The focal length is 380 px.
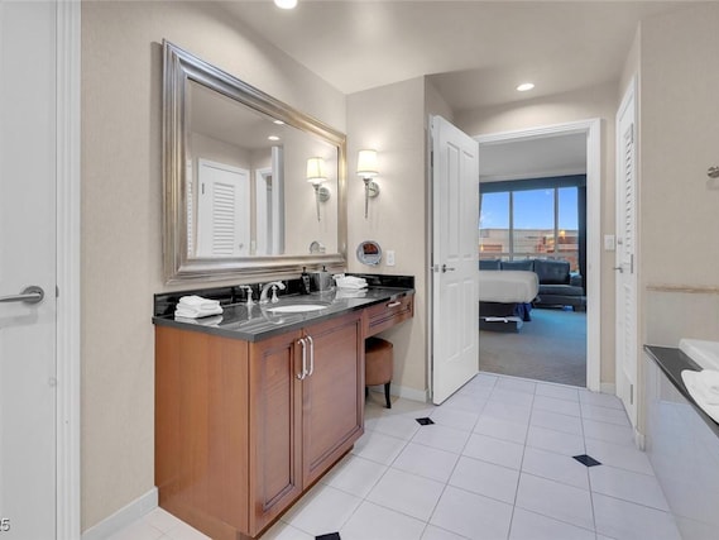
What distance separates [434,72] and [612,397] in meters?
2.82

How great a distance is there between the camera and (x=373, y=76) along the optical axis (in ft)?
9.19

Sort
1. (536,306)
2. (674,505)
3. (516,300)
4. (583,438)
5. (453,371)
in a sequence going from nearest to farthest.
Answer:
(674,505) → (583,438) → (453,371) → (516,300) → (536,306)

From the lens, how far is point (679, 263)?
2.13 metres

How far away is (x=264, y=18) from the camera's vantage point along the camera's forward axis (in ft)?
6.82

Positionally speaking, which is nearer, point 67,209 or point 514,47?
point 67,209

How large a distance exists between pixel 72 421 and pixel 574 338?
527 centimetres

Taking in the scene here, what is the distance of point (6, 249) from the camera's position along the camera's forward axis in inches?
47.9

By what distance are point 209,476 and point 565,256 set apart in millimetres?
8088

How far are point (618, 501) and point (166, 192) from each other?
249 cm

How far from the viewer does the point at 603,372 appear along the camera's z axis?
10.1 ft

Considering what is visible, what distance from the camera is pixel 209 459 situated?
58.4 inches

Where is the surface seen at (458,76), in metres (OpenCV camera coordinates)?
(0.74, -1.46, 2.87)

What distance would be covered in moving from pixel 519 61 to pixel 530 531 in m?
2.77

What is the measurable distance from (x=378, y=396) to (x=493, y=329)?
9.63ft

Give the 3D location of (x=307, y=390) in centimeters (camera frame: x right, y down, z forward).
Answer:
(-24, 54, 169)

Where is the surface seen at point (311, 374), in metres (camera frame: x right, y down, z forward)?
(-0.22, 0.48, 1.70)

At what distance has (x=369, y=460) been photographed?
2.06 metres

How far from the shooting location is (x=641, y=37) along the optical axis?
2186mm

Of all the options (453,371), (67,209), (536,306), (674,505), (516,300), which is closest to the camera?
(67,209)

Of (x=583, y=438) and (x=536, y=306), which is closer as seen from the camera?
(x=583, y=438)

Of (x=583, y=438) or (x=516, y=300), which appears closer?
(x=583, y=438)

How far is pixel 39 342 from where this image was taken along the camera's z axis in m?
1.30
